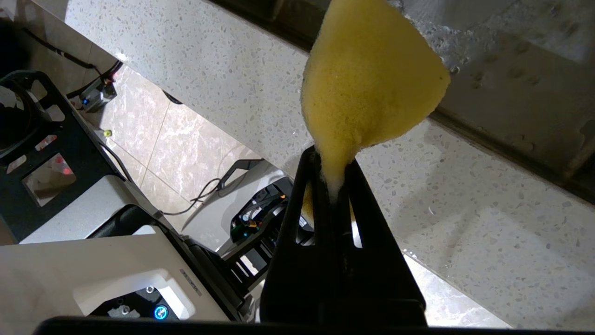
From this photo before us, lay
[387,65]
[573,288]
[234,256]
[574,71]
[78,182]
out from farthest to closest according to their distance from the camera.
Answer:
1. [234,256]
2. [78,182]
3. [574,71]
4. [573,288]
5. [387,65]

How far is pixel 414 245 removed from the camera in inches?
9.36

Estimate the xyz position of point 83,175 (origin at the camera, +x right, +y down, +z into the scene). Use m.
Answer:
(-0.288, 0.009, 0.399)

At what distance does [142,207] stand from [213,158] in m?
0.975

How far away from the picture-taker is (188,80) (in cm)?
29.8

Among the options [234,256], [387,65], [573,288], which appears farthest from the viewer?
[234,256]

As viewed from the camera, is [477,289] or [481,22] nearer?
[477,289]

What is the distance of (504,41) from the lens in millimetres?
356

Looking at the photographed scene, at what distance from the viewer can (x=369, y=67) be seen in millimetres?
104

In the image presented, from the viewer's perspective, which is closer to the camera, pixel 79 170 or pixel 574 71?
pixel 574 71

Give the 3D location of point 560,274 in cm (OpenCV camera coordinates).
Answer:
(17.9, 7.2, 20.6)

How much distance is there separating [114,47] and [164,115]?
1198mm

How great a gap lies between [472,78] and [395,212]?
0.244 m

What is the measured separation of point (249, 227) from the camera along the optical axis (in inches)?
42.10

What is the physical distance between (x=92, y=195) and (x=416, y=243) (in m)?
0.393

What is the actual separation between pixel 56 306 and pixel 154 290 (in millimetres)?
220

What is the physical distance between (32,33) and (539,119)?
7.508 ft

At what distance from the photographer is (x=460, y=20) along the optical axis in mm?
371

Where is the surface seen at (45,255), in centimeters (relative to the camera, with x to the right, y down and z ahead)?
(-17.2, 5.8, 20.2)

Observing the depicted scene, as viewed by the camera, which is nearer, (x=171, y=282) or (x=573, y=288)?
(x=573, y=288)

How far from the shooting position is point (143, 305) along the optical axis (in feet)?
1.264

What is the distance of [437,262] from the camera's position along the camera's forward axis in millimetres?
234

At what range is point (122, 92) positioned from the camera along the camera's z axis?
1.519 m
